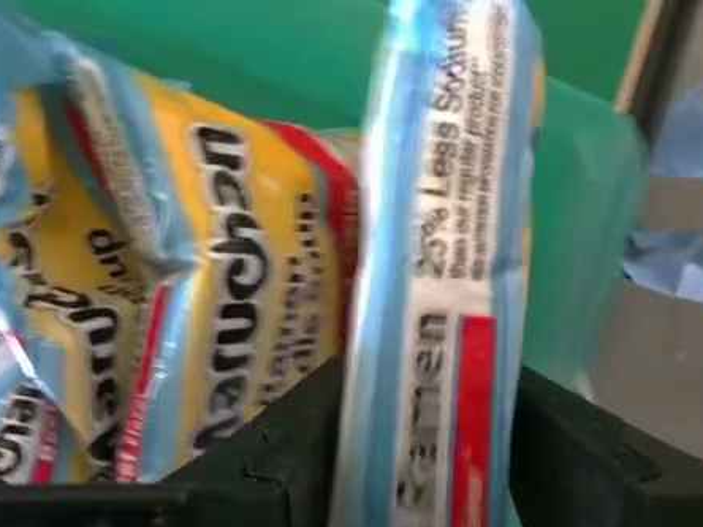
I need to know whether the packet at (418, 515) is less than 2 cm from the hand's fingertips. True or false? False
